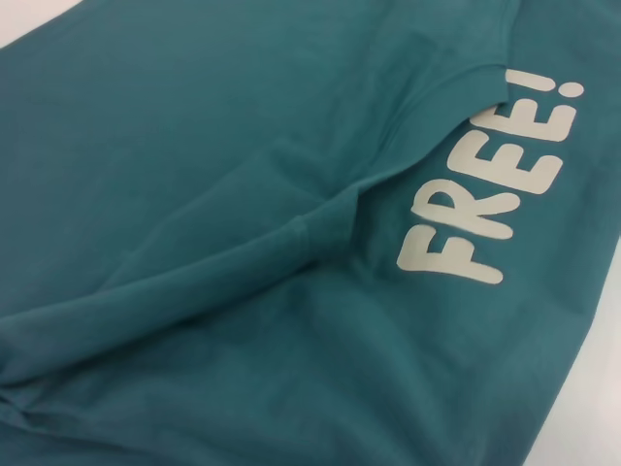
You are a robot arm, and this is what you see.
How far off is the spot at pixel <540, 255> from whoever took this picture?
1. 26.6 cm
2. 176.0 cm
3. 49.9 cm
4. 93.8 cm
1. 26.6 cm
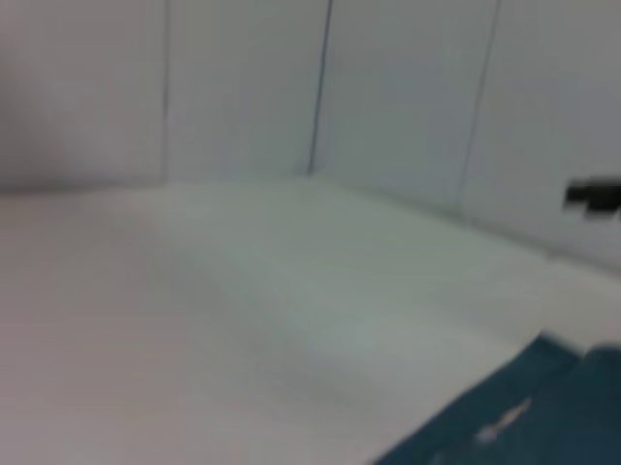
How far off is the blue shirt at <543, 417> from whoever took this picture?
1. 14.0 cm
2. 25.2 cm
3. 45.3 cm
3. 45.3 cm
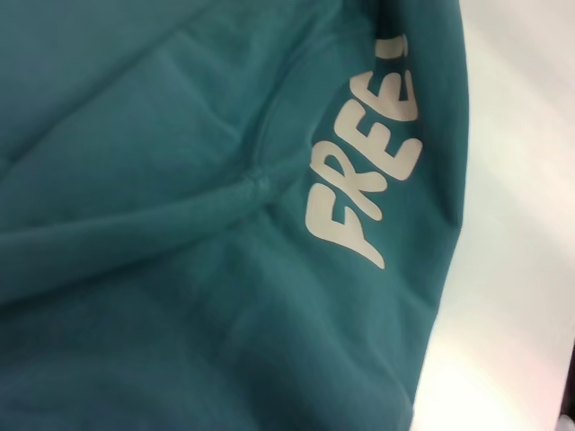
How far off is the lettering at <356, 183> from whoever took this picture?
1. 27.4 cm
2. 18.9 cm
1. 27.4 cm
